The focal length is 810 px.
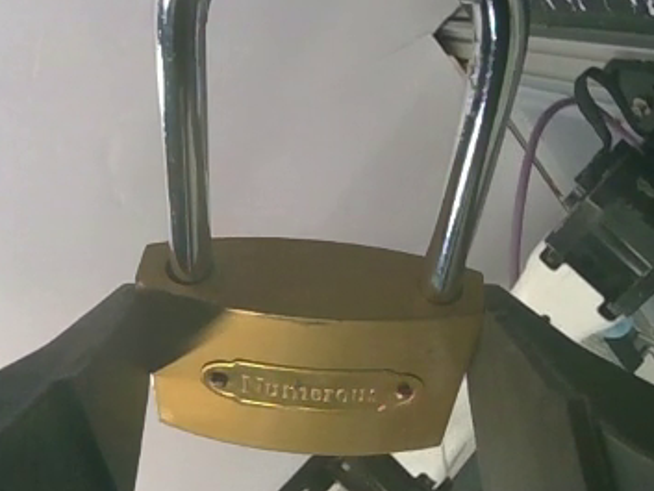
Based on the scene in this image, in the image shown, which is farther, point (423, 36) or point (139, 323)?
point (423, 36)

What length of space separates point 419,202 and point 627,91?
0.925ft

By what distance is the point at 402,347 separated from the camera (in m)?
0.136

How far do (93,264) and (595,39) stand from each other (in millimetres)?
451

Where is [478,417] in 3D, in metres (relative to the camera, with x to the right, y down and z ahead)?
(0.024, 0.027, 0.128)

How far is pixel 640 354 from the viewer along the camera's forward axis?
108.8 cm

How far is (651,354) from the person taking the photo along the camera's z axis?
109.2 cm

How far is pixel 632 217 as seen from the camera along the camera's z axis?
468 mm

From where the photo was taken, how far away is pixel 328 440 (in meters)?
0.154

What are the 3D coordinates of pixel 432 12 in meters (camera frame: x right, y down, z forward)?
(0.102, -0.226, 0.763)

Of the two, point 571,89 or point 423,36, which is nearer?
point 571,89

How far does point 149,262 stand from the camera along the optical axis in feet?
0.469

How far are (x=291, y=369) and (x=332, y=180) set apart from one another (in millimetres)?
640

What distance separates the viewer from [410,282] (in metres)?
0.140

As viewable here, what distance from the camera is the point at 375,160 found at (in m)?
0.788

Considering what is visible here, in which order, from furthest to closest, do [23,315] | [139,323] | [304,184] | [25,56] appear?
[304,184] → [23,315] → [25,56] → [139,323]

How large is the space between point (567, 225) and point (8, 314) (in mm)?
470

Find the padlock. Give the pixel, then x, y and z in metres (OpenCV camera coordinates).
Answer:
[317,384], at (-0.002, 0.024, 0.144)
